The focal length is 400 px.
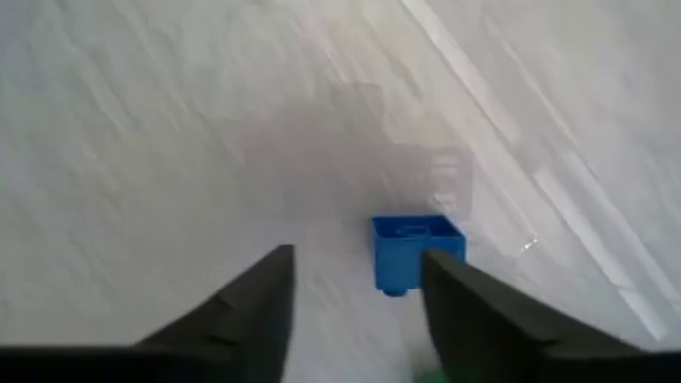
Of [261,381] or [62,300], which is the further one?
[62,300]

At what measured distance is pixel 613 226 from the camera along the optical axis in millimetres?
175

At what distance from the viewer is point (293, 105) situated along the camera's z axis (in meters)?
0.168

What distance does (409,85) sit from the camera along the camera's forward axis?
166 millimetres

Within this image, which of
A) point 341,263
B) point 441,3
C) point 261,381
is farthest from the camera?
point 341,263

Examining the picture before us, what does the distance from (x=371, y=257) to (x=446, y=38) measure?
96mm

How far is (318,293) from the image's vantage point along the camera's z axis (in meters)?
0.183

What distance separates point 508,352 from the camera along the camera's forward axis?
67mm

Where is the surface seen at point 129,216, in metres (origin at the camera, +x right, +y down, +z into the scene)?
(-0.096, 0.011, 0.177)

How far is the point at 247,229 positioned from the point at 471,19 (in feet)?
0.414

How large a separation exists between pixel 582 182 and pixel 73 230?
225mm

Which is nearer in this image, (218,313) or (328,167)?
(218,313)

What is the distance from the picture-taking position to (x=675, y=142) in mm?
168

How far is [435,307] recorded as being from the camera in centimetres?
9.8

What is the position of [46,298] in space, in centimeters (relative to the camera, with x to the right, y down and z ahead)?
(-14.2, 5.2, 18.6)

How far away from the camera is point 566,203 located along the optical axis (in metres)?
0.173

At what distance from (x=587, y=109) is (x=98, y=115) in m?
0.204
